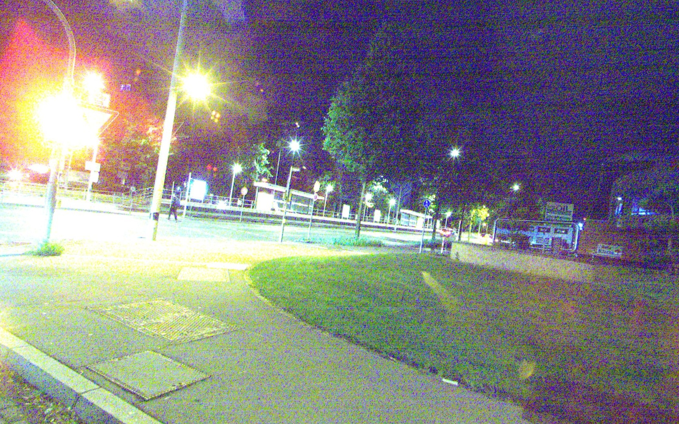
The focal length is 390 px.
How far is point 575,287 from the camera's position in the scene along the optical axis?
6358 mm

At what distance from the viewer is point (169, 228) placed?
789 inches

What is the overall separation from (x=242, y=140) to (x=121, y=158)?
51.0ft

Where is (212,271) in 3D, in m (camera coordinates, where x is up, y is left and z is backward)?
(-1.23, 2.71, -8.32)

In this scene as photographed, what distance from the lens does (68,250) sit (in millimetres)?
9267

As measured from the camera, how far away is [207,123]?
72.9 m

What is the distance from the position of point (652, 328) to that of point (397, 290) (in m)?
3.46

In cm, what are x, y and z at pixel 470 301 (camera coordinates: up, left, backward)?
(-129, -197, -576)

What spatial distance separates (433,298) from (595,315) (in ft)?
7.30

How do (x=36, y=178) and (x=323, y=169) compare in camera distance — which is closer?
(x=36, y=178)

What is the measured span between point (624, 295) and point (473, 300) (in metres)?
2.70

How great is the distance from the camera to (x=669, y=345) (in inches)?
181

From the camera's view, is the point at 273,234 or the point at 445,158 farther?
the point at 445,158

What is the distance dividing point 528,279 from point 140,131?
1917 inches

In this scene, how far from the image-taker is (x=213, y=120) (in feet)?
244

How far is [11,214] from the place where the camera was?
16.6 metres

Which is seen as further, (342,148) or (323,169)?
(323,169)

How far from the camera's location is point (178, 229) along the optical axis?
2018 centimetres

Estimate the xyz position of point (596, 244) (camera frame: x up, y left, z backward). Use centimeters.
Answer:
(-457, -3726, -5516)

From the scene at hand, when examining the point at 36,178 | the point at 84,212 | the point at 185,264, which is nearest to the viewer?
the point at 185,264

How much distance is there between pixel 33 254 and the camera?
27.4 ft

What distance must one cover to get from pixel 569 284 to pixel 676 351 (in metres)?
2.03

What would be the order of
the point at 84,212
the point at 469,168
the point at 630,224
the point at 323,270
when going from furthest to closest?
the point at 630,224 → the point at 469,168 → the point at 84,212 → the point at 323,270
